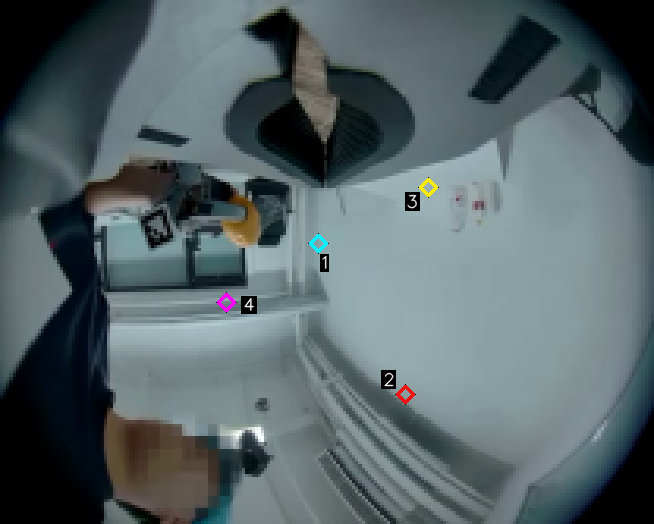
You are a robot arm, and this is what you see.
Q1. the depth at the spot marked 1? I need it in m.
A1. 2.78

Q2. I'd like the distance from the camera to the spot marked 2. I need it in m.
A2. 1.24

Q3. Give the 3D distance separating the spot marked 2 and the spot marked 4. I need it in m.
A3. 2.84

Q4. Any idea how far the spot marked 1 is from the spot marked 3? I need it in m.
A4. 2.06

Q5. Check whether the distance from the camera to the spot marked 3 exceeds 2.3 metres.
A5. No

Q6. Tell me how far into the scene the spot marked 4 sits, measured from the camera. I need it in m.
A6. 2.30

